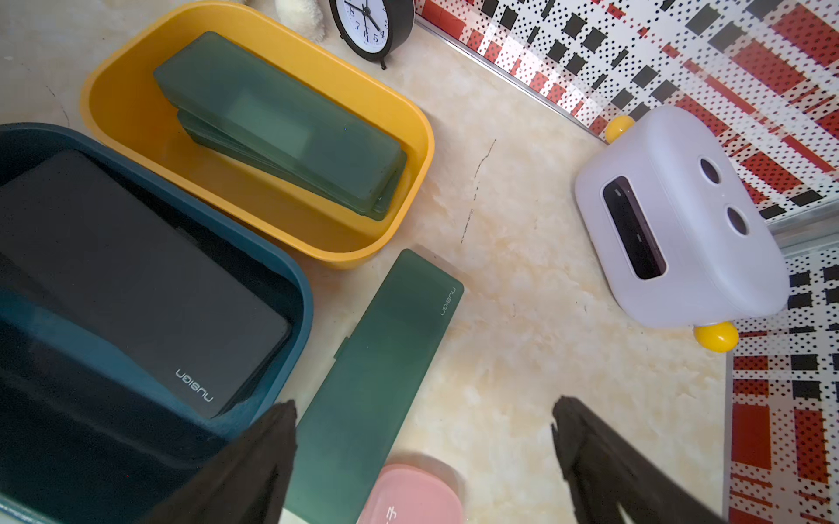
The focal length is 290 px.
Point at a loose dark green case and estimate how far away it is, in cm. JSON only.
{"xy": [376, 376], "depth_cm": 23.8}
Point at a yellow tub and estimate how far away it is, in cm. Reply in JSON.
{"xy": [118, 114], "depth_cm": 23.1}
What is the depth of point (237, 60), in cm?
26.1
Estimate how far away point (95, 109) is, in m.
0.213
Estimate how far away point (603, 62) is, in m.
0.397
